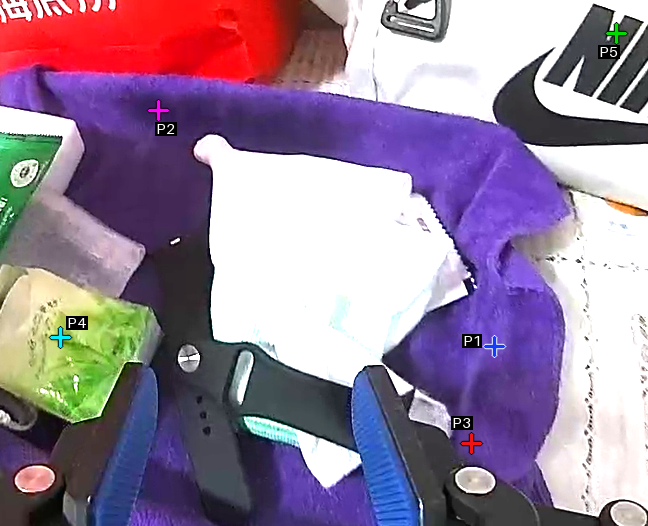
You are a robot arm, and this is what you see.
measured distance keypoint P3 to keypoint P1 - 0.04 meters
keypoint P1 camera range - 0.18 meters
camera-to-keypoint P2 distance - 0.28 meters
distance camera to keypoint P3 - 0.16 meters
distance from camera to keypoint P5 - 0.19 meters
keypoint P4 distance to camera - 0.19 meters
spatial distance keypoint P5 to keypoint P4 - 0.26 meters
